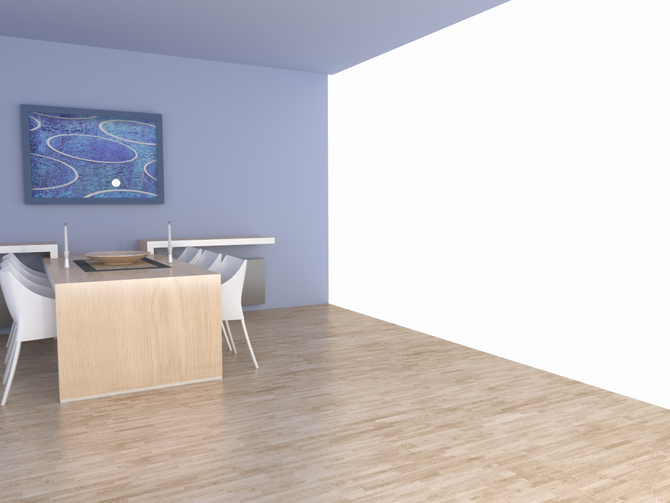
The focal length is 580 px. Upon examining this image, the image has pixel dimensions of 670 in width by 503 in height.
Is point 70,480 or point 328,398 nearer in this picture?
point 70,480

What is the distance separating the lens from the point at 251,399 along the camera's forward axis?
139 inches

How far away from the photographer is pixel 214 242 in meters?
5.79

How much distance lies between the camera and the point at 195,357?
152 inches

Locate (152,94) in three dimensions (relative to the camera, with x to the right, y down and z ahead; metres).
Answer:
(-1.84, -1.58, 5.85)

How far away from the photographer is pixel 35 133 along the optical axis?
5314mm

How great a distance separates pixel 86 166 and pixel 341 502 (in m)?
4.41

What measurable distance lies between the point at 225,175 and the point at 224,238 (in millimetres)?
784

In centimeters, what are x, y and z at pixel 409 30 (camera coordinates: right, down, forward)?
(65, -193, 508)

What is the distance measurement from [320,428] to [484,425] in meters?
0.88

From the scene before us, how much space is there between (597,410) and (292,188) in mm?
4218

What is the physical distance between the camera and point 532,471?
2567mm

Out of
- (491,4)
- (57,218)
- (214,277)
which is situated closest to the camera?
(214,277)

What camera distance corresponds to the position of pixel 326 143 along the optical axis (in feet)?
22.4

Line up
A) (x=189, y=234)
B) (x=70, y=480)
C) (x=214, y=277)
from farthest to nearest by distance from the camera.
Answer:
1. (x=189, y=234)
2. (x=214, y=277)
3. (x=70, y=480)

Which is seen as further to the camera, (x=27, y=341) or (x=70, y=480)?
(x=27, y=341)

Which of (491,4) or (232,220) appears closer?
(491,4)

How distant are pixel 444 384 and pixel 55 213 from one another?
13.0 feet

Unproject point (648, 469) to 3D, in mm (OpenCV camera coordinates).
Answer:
(1393, 968, 2582)

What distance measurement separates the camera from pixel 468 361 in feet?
14.4

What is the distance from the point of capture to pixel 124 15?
465 centimetres

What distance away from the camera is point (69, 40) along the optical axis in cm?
536

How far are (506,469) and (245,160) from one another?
460 centimetres
